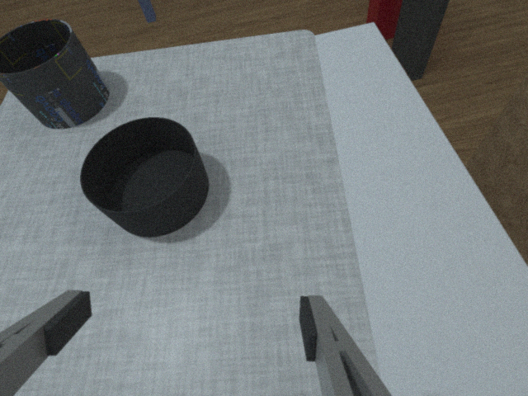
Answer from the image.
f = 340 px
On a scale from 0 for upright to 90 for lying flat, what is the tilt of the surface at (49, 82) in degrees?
0

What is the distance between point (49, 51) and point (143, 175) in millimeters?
187

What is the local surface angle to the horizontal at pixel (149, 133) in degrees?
89

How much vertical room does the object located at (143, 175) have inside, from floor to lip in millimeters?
39

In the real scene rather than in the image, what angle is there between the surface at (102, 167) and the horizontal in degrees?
88

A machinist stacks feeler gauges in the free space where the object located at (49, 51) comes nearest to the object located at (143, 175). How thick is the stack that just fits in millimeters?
87

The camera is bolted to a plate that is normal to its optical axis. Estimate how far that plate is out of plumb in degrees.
59

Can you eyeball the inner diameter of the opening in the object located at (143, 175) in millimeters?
86

